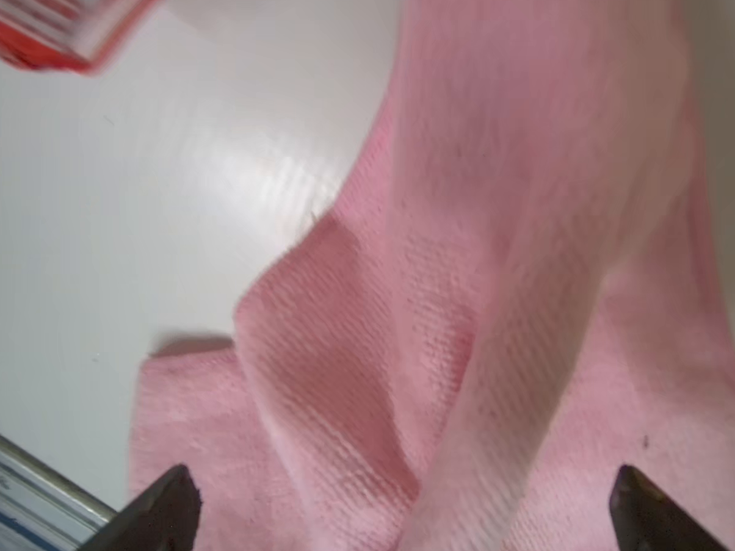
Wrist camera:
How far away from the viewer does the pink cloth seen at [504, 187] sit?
Close to 10.2 cm.

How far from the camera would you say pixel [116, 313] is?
Roughly 17.1 cm.

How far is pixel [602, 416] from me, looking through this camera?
12.5 cm, roughly.

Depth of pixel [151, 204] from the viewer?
Estimated at 14.6 cm.

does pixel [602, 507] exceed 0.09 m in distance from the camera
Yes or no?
yes

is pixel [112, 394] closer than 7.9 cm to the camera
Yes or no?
no

